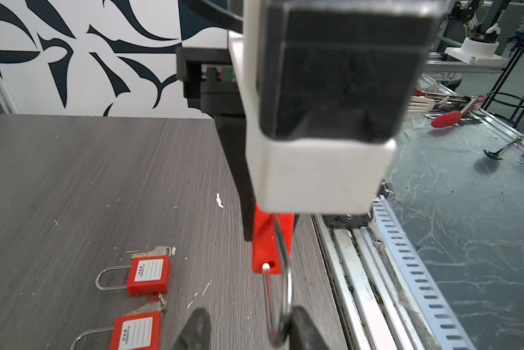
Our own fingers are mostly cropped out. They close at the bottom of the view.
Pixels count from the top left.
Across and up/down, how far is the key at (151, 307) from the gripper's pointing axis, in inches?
Left 4.4 inches, down 7.4 inches

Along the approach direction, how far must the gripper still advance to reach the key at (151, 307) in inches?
Roughly 6.0 inches

